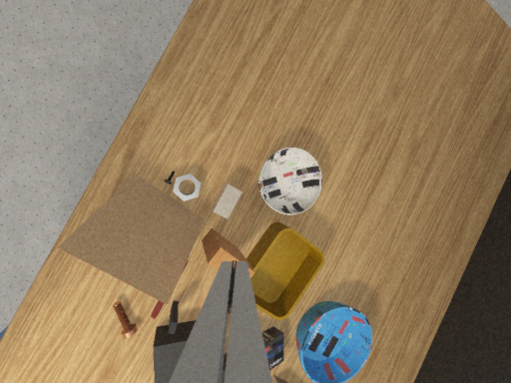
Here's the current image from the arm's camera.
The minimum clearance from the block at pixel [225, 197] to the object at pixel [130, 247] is 0.021 m.
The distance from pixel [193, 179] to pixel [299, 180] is 0.189 m.
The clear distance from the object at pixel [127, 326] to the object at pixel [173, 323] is 0.052 m.
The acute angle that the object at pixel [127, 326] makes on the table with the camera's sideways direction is 71 deg.
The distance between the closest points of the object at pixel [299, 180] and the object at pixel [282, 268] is 0.021 m.
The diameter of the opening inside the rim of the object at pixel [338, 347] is 0.143 m.
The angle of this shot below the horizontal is 73 deg.
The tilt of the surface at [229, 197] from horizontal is 1 deg.
